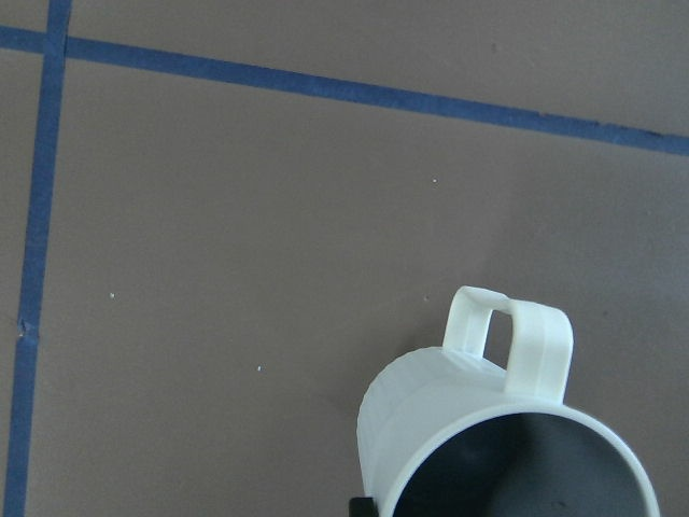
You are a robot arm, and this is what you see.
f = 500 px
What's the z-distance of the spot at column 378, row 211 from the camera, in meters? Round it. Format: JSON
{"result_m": 0.23}
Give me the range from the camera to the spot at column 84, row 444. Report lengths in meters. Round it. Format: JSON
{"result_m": 0.23}
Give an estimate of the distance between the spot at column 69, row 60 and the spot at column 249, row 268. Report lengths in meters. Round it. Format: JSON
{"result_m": 0.12}
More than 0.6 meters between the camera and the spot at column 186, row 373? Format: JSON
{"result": false}
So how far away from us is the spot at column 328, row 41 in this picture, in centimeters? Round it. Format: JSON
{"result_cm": 22}
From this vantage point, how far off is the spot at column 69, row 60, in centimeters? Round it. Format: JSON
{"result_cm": 22}
